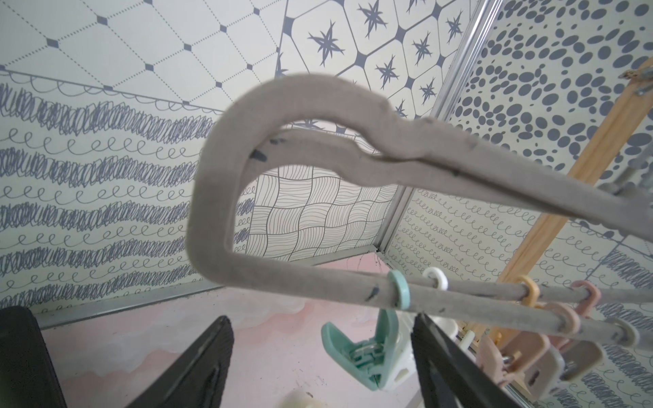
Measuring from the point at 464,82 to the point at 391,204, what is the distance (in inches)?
11.92

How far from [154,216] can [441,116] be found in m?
0.573

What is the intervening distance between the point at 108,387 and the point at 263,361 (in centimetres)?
16.2

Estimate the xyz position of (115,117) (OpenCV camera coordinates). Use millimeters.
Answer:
(-220, -80, 243)

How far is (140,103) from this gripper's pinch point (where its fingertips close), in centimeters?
29.1

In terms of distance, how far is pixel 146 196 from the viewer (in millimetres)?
293

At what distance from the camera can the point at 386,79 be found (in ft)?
1.357

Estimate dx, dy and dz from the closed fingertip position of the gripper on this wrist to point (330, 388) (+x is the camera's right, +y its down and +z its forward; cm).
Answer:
(1.2, 18.4, 20.6)

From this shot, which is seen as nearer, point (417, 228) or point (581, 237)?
point (581, 237)

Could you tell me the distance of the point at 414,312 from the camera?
9.3 centimetres

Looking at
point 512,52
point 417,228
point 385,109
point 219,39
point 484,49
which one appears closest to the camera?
point 385,109

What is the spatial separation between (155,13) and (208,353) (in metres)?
0.292

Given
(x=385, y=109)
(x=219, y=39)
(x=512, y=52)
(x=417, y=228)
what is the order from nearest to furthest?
(x=385, y=109) → (x=219, y=39) → (x=512, y=52) → (x=417, y=228)

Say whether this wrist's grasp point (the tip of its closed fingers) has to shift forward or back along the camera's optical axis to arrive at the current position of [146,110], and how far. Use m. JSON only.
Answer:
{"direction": "forward", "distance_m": 0.159}

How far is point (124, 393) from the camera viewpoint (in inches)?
9.50

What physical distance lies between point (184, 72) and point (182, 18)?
0.048 meters

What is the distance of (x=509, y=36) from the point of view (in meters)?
0.431

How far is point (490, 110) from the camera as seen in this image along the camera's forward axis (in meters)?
0.458

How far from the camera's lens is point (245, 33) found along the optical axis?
0.270 metres

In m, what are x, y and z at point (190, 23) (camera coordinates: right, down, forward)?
(-0.138, -0.173, 0.241)

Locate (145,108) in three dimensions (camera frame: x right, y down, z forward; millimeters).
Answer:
(-196, -93, 253)

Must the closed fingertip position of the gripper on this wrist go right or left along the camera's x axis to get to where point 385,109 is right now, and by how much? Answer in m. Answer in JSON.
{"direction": "right", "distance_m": 0.018}

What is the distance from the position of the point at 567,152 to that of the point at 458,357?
1.579 feet

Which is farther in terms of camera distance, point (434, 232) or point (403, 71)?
point (434, 232)

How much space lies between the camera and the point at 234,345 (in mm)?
312

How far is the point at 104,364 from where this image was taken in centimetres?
25.7

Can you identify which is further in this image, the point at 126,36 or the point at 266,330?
the point at 266,330
